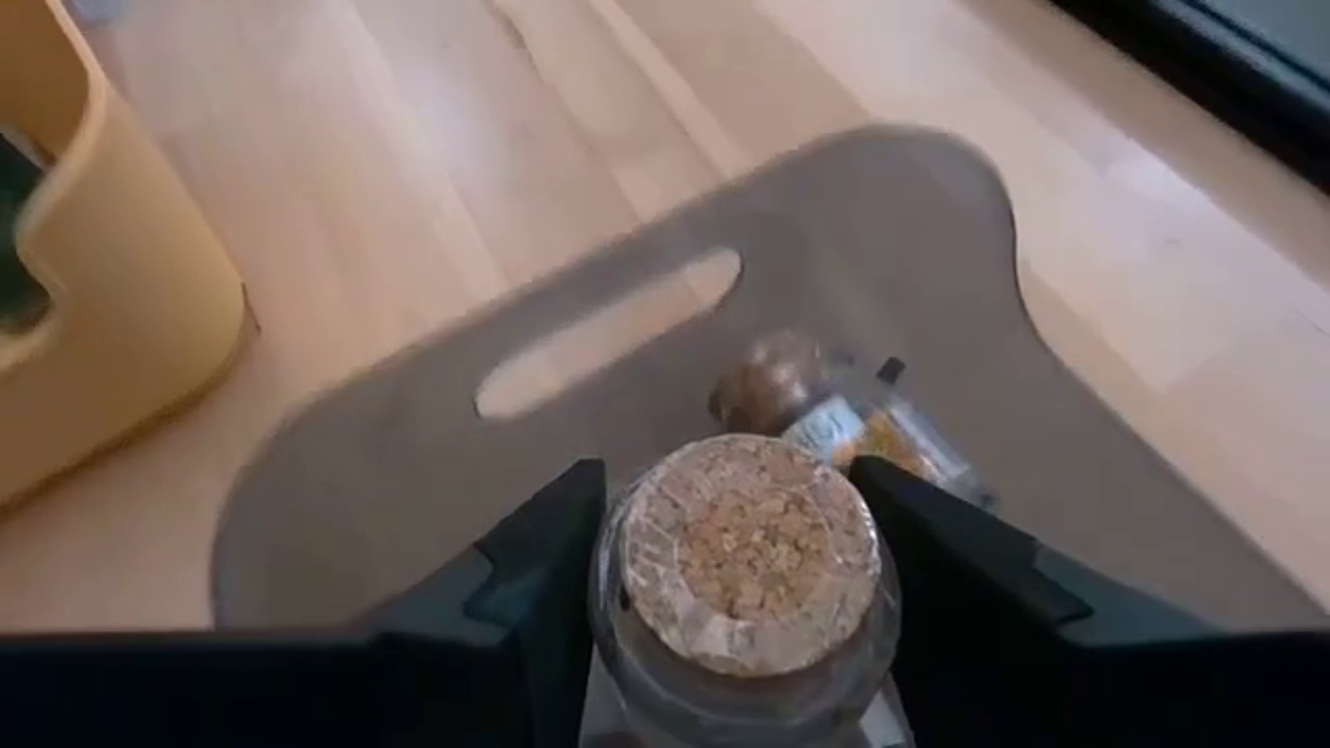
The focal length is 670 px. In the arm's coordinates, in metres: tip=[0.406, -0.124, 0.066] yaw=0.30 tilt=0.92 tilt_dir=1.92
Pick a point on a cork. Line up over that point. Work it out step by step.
Cork: at (753, 555)
Going straight down, the gripper lands at: (722, 595)
Gap right in the picture ≈ 0.001 m
Gap up in the picture ≈ -0.019 m (as if seen from straight overhead; perspective puts the point's pixel above the landing spot)
Picture right, in the arm's axes = (cos(yaw), sin(yaw)) = (cos(0.30), sin(0.30)) = (0.955, 0.296)
Picture up, in the arm's axes = (-sin(yaw), cos(yaw)) = (-0.296, 0.955)
Move = gap right * picture right + gap up * picture up = 0.001 * (0.955, 0.296) + (-0.019) * (-0.296, 0.955) = (0.007, -0.018) m
Target = tip + move = (0.406, -0.124) + (0.007, -0.018) = (0.413, -0.142) m
Length of the move = sqrt(0.007^2 + (-0.018)^2) = 0.019 m
Lined up before the move (within 0.02 m)? 0.019 < 0.02, so yes
